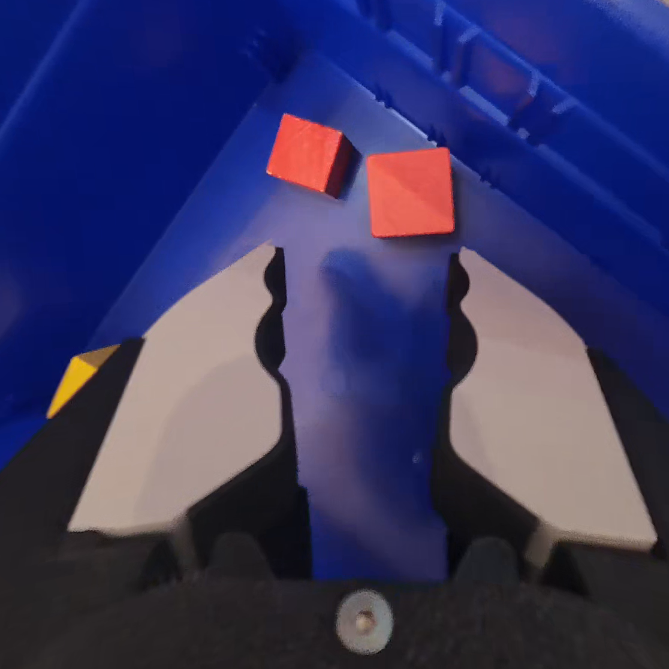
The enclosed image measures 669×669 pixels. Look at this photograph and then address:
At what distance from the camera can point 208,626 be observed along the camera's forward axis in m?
0.053

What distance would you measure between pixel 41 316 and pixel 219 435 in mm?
126

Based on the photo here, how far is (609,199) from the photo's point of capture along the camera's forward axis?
0.354 feet

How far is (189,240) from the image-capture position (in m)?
0.187

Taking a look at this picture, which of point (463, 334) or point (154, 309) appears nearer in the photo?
point (463, 334)

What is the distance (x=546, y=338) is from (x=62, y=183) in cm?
13.1

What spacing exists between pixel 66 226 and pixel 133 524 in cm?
11.3

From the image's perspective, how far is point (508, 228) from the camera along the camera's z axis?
16.0cm

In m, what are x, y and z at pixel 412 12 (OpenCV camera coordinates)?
(0.017, -0.070, 0.097)

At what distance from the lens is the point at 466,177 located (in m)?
0.160

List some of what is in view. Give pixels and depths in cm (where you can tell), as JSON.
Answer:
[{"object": "yellow cube", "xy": [78, 383]}, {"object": "blue box", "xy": [56, 99], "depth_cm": 11.6}]

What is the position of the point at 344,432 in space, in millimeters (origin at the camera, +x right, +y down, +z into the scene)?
(5, 36, 187)

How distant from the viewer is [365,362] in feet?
0.592

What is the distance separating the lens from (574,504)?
6.6 centimetres

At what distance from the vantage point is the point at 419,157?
0.138m

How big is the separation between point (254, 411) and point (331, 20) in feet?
0.375
